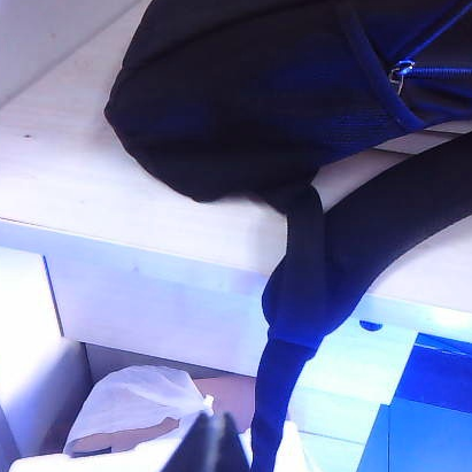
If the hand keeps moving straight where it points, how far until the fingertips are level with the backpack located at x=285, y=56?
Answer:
25 centimeters forward.
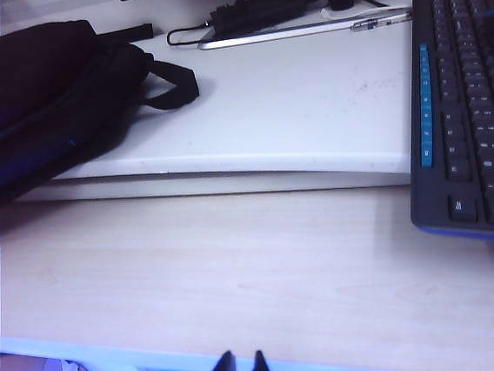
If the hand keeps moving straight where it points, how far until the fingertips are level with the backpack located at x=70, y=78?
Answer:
35 centimeters forward.
